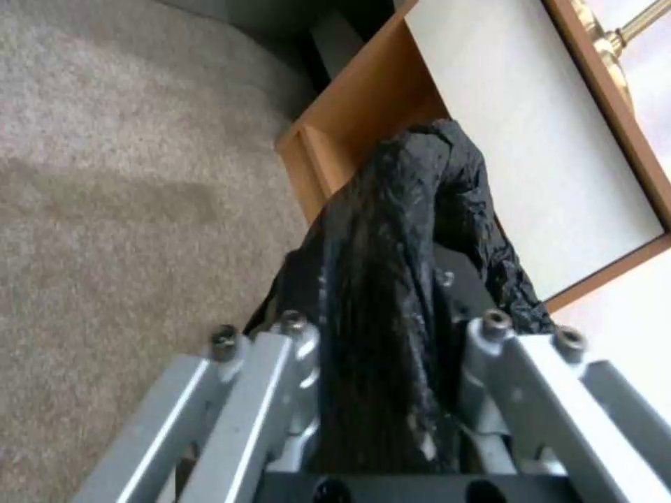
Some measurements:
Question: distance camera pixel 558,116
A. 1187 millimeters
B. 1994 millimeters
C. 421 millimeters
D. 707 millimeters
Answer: C

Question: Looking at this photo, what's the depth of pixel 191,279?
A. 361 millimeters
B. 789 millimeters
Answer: A

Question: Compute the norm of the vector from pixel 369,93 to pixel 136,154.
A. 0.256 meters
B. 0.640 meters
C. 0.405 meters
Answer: C

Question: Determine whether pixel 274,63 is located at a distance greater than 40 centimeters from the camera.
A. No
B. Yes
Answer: B

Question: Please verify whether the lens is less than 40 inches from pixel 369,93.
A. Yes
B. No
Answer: A

